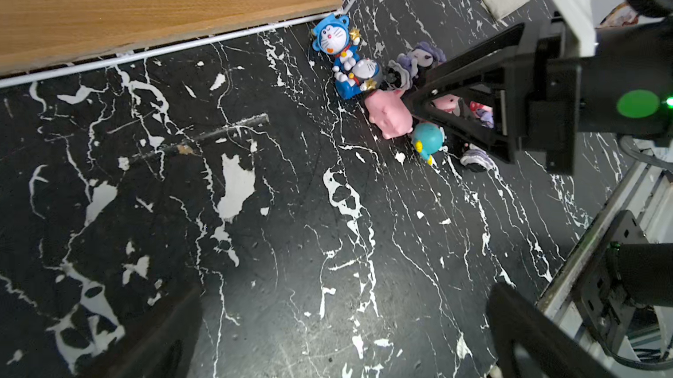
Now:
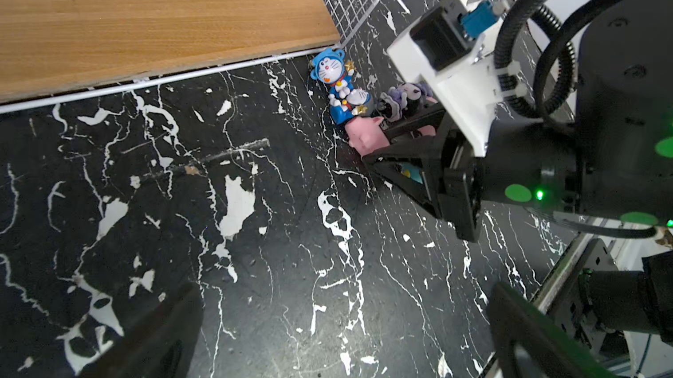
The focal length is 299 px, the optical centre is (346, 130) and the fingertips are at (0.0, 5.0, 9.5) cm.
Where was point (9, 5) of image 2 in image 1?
out of view
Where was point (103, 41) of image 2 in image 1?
[79, 11]
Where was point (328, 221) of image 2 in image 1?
[335, 199]
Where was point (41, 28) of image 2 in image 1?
out of view
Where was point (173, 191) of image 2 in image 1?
[165, 172]
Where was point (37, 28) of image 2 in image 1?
out of view
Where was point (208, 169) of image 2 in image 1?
[203, 148]
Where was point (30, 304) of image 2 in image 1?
[16, 295]
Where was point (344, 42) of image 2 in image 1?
[347, 7]
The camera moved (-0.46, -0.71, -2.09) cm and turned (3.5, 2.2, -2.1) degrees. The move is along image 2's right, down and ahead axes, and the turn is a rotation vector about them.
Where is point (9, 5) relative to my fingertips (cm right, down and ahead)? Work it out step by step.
Match in image 1: out of view, so can't triangulate
Depth by eye ≈ 18.2 cm
Right of the camera ≈ -20.6 cm
Down from the camera ≈ -7.2 cm
Offset = (right, down, depth) - fingertips = (-20.6, -7.2, 18.2) - (0.0, 5.0, 9.5) = (-20.6, -12.2, 8.7) cm
Between the fingers? no
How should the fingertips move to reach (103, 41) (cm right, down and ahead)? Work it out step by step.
Match in image 1: (79, 11)
Lens distortion: small
With the camera's turn undone = (79, 11) rotated by (-3.5, -2.2, 2.1) degrees = (69, 18)
Disparity in x = 69 - 103 = -34 px
Pixels from centre = 69 - 346 = -277 px
Depth = (focal length × move right - pixels from centre × move ahead) / disparity = (299 × (-0.46) - (-277) × (-2.09)) / (-34) = (-137.54 - 578.93) / (-34) = -716.47 / (-34) = 21.1 cm
Right of the camera ≈ -17.2 cm
Down from the camera ≈ -5.9 cm
Offset = (right, down, depth) - fingertips = (-17.2, -5.9, 21.1) - (0.0, 5.0, 9.5) = (-17.2, -10.9, 11.6) cm
Between the fingers? no
